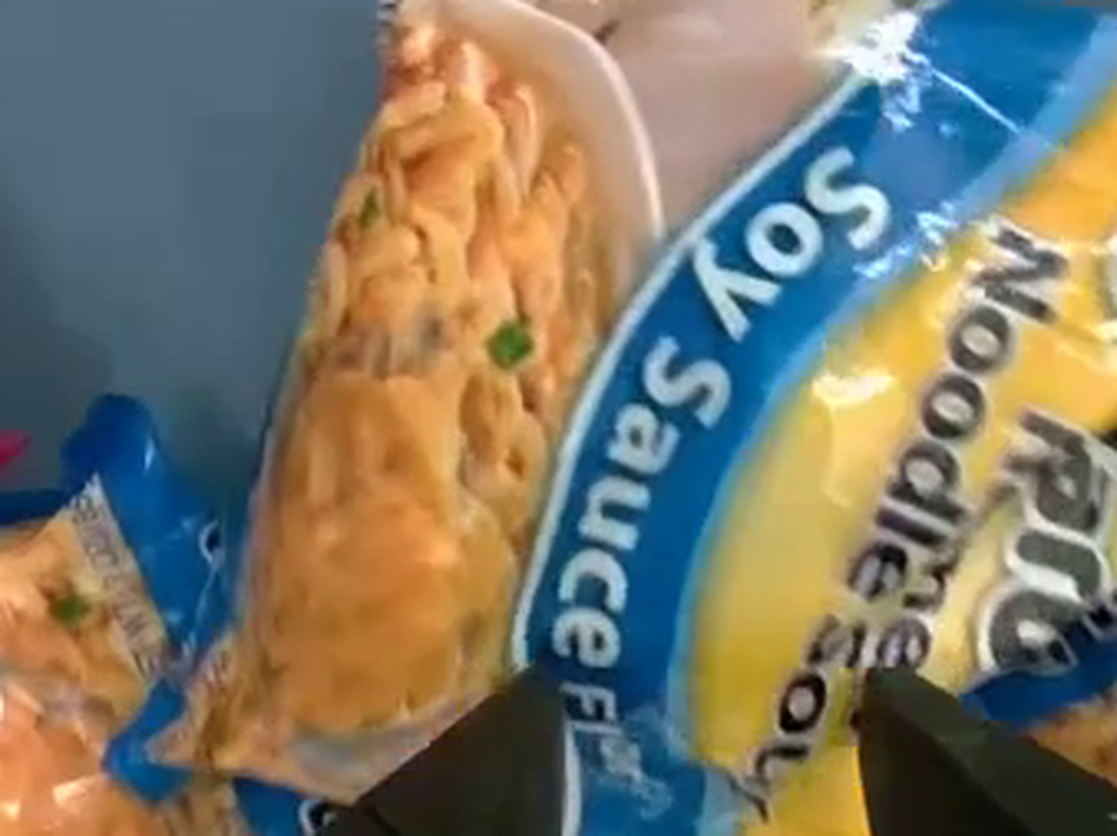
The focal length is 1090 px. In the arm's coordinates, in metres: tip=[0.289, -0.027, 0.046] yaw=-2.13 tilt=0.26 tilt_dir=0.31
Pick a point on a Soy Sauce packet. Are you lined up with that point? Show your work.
Soy Sauce packet: pixel (808, 480)
Spot straight below the gripper: (748, 721)
Offset right in the image ~ 0.005 m
Offset up in the image ~ 0.024 m
Image right, in the arm's axes = (cos(yaw), sin(yaw)) = (cos(-2.13), sin(-2.13)) = (-0.531, -0.848)
Image up, in the arm's axes = (-sin(yaw), cos(yaw)) = (0.848, -0.531)
Move = offset right * image right + offset up * image up = 0.005 * (-0.531, -0.848) + 0.024 * (0.848, -0.531) = (0.018, -0.017) m
Goal = tip + move = (0.289, -0.027) + (0.018, -0.017) = (0.307, -0.044) m
Distance to move = sqrt(0.018**2 + (-0.017)**2) = 0.025 m
Lined up (within 0.02 m)? 0.025 >= 0.02, so no
